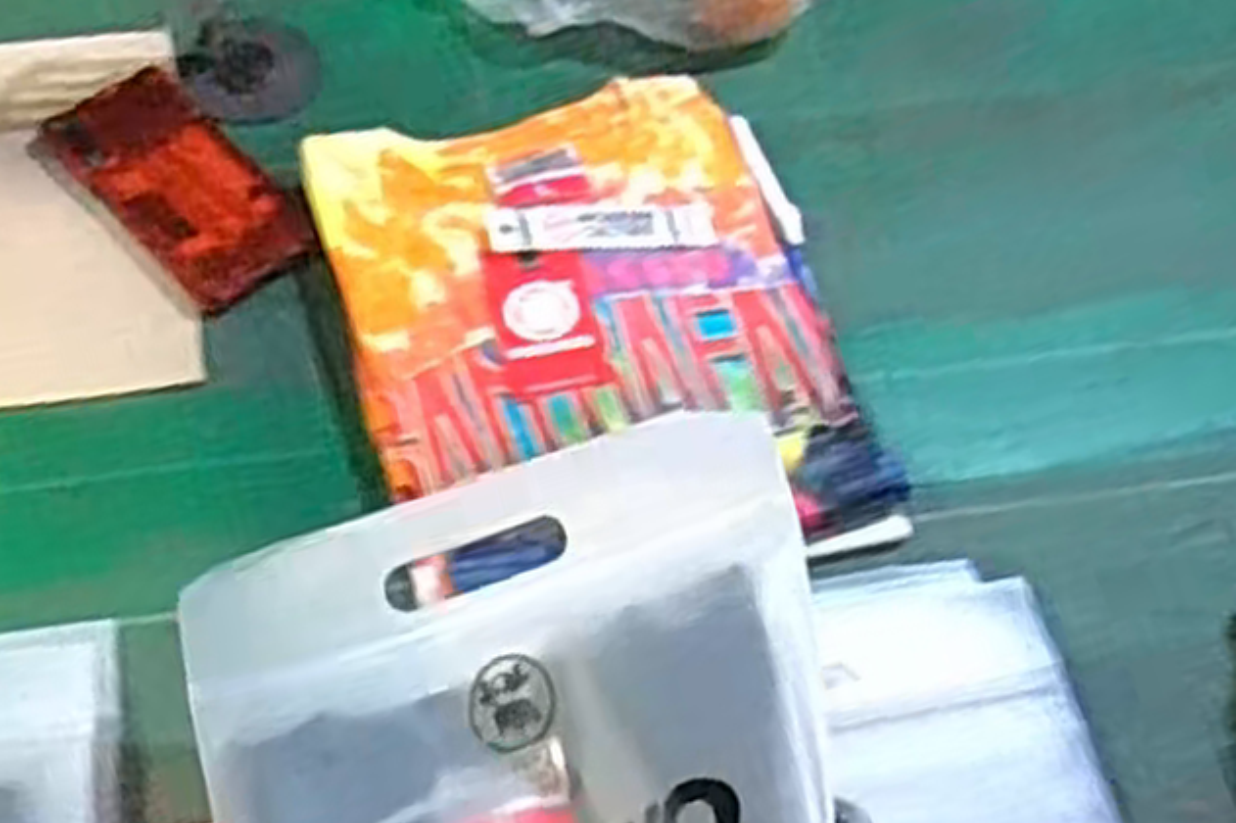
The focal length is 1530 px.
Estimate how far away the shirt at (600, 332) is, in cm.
75.6
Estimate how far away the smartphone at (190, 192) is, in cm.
81.7
